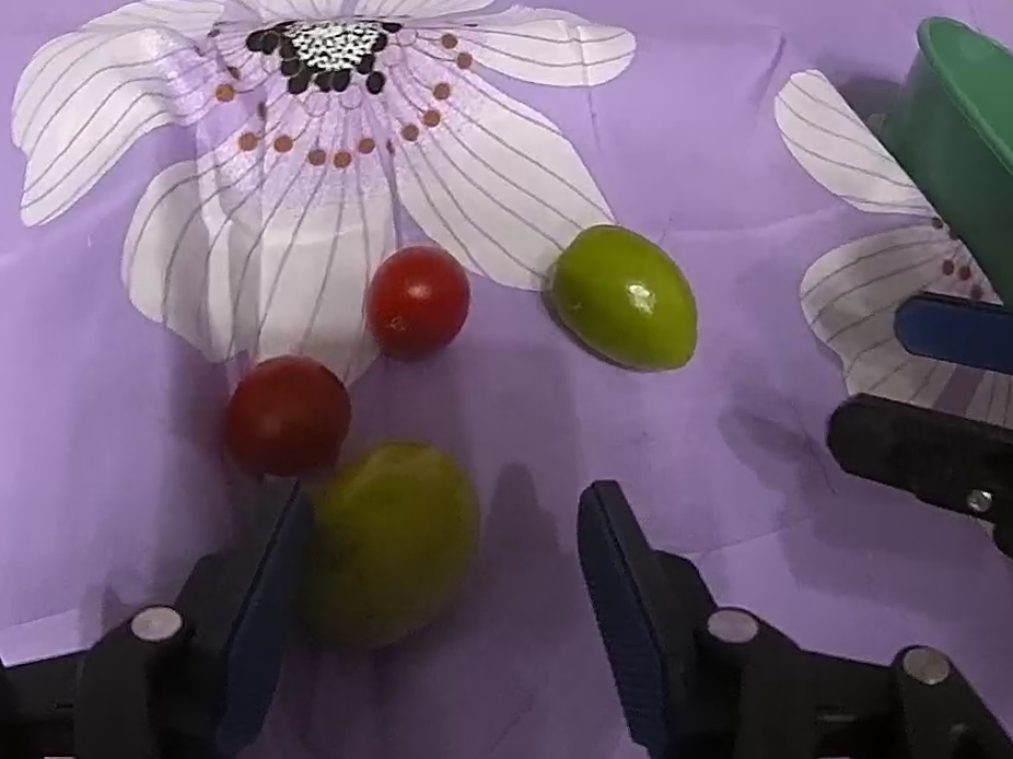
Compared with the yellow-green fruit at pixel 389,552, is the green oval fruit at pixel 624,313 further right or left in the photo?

right

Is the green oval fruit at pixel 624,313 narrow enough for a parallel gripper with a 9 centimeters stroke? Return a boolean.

true

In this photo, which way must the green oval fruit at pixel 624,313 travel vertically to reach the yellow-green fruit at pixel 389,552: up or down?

down

